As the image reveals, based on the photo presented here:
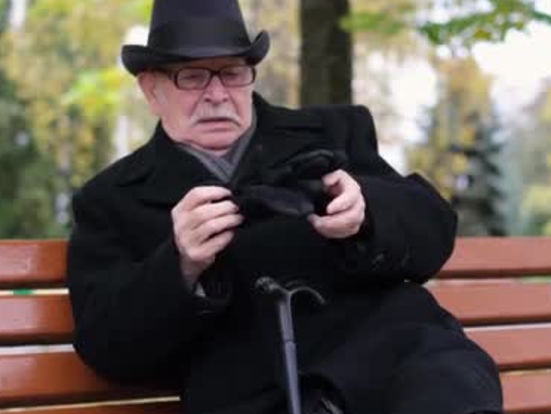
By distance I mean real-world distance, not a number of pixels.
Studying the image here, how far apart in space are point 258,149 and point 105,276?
1.66 ft

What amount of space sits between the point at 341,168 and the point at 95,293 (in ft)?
2.08

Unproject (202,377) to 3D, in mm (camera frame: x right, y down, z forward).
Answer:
(-169, 394, 3339)

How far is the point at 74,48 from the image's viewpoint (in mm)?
31185

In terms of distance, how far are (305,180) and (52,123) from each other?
34710 mm

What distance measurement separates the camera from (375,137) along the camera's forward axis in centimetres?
373

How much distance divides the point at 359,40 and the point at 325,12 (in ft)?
37.7

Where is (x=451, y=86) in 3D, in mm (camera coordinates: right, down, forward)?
(2669, -1824, 21831)

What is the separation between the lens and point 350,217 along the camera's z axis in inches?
119

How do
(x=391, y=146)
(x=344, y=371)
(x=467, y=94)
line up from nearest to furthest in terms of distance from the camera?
(x=344, y=371)
(x=467, y=94)
(x=391, y=146)

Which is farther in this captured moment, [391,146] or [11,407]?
[391,146]

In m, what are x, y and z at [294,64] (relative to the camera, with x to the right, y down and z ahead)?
(0.31, -2.38, 24.08)

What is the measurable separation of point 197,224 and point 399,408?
563mm

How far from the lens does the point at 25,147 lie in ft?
131

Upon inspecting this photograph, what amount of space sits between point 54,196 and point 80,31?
17.2 meters

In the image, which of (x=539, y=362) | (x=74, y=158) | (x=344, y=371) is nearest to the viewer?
(x=344, y=371)

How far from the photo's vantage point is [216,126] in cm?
345

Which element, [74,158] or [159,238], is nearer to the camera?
[159,238]

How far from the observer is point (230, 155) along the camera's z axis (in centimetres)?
349

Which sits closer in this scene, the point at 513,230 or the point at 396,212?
the point at 396,212

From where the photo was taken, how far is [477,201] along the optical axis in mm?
28164

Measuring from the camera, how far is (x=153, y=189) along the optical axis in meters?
3.47

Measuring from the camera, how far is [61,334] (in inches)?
142
